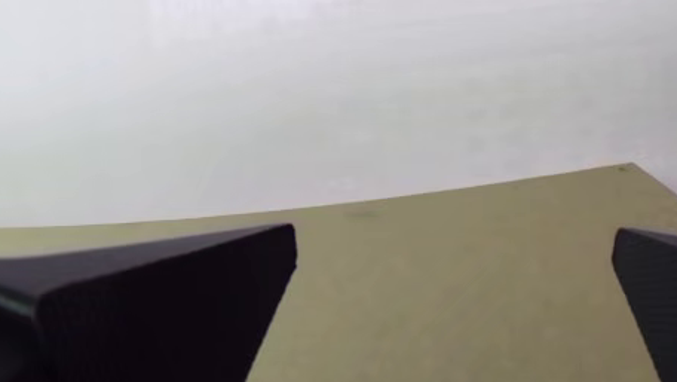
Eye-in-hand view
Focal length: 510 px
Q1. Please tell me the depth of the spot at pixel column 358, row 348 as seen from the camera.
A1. 32.8 cm

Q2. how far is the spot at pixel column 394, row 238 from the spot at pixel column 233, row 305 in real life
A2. 39.2 cm

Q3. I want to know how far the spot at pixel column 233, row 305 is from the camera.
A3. 9.0 cm

